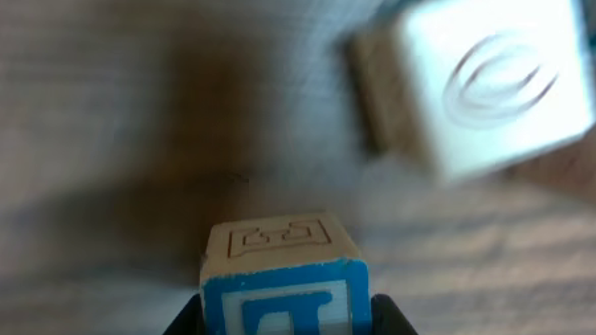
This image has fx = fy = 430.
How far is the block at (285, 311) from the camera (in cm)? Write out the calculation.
Actual size ≈ 2.9 cm
Edges: (206, 316), (369, 306)
Size in pixels = sqrt((369 - 206)^2 + (316 - 306)^2) = 163 px
Depth = focal length * actual size / size in pixels = 430 * 2.9 / 163 = 7.7 cm
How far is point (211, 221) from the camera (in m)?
0.103
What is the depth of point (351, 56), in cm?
9.9
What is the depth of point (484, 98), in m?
0.072
